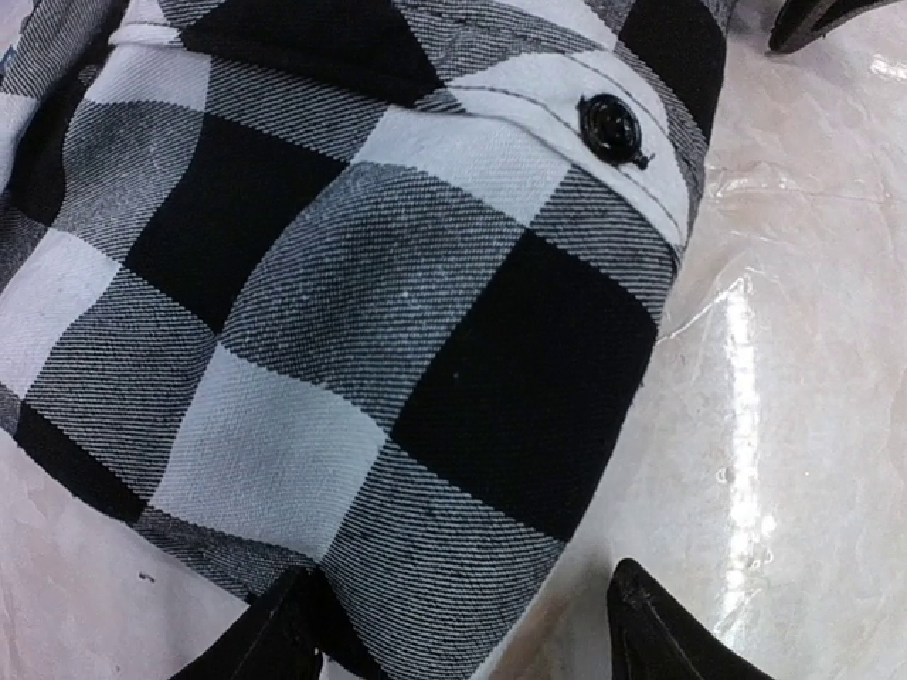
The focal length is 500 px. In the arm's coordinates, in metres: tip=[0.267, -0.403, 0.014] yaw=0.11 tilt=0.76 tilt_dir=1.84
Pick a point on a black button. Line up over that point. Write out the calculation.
Black button: at (612, 125)
Where the gripper would land: (461, 588)
Offset right in the image ~ 0.034 m
Offset up in the image ~ 0.077 m
Image right, in the arm's axes = (cos(yaw), sin(yaw)) = (cos(0.11), sin(0.11)) = (0.994, 0.110)
Image up, in the arm's axes = (-sin(yaw), cos(yaw)) = (-0.110, 0.994)
Move = offset right * image right + offset up * image up = 0.034 * (0.994, 0.110) + 0.077 * (-0.110, 0.994) = (0.025, 0.080) m
New position = tip + move = (0.267, -0.403) + (0.025, 0.080) = (0.292, -0.323) m
Distance to move = sqrt(0.025**2 + 0.080**2) = 0.084 m
Lined up before the move (within 0.02 m)? 0.084 >= 0.02, so no
